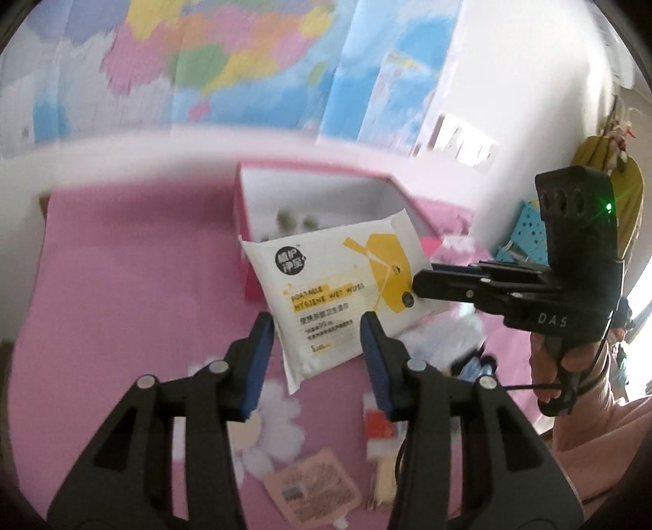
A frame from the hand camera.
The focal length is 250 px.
**how far between the open pink box located at x=318, y=196 and point x=374, y=78
(in m) Leave out the unit.**
0.237

**Does point x=374, y=89 or point x=359, y=429 sit farther from the camera?**
point x=374, y=89

**How much distance separates the camera from the open pink box located at x=318, y=196, in m? Leave out the unit.**
0.434

**Find the difference in distance from the camera, point x=521, y=177 versus point x=374, y=78. (in m) Leave out the unit.**
0.274

**Along the viewing direction, how far away is point x=166, y=369, in m? Leave out the unit.**
0.201

**Please tell me the depth of point x=377, y=338 as seen from the camera. (in m) Leave out the unit.**
0.093

